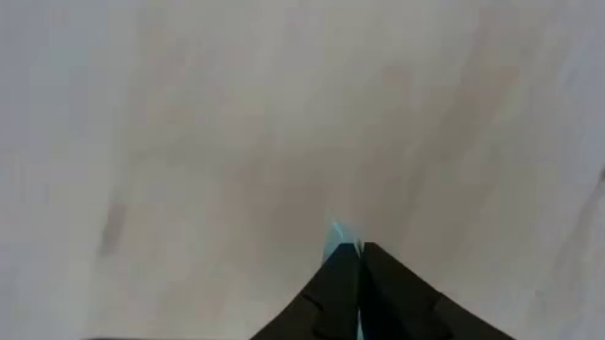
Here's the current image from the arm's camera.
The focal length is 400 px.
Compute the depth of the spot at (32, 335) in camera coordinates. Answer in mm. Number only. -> 141
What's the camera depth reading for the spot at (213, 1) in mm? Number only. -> 115
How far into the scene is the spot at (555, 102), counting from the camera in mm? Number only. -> 112
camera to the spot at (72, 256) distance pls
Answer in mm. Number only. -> 134
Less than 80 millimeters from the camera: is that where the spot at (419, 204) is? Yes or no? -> no
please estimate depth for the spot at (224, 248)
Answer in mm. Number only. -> 128
